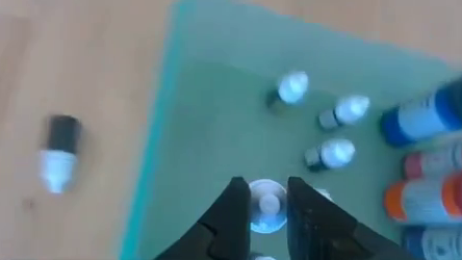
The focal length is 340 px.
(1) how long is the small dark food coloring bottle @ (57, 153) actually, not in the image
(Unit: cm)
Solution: 4.8 centimeters
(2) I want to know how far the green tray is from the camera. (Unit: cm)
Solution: 27.4 centimeters
